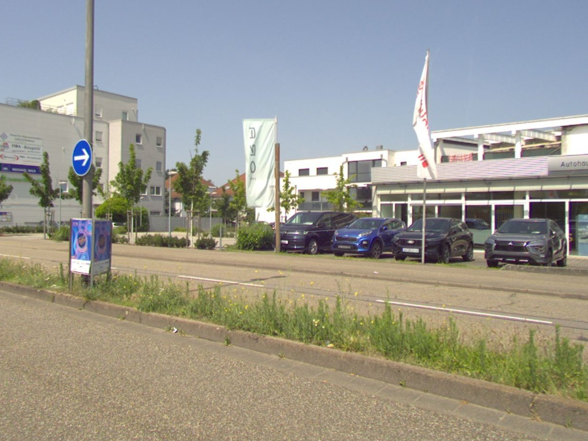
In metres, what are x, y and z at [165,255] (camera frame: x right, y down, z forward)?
(-5.58, 1.45, 20.37)

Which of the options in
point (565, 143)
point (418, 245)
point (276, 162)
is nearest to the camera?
point (418, 245)

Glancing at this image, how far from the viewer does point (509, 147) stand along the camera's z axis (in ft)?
104

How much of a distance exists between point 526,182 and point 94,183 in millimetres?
23546

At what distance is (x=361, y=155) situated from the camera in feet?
180

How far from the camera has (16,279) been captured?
29.1ft

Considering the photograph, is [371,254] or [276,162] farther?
[276,162]

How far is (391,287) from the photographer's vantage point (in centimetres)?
1156

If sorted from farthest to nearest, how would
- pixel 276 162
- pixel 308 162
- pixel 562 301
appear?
pixel 308 162, pixel 276 162, pixel 562 301

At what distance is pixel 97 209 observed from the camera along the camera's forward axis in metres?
52.0

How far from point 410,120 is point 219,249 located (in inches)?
444

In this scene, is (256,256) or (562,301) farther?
(256,256)

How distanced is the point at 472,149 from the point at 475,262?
1621cm

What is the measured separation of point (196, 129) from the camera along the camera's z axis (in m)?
23.2

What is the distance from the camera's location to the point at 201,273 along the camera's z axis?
14.1m

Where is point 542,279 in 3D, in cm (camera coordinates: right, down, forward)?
(630, 145, 1293)

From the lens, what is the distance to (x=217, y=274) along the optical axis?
13.8 meters

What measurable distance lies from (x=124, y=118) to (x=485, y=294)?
63.7 m

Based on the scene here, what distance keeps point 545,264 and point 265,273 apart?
870 cm

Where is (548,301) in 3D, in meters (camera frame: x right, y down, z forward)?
(4.97, 1.54, 9.98)

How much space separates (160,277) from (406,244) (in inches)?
353

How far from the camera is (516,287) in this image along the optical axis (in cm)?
1167

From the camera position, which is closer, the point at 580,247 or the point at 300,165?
the point at 580,247
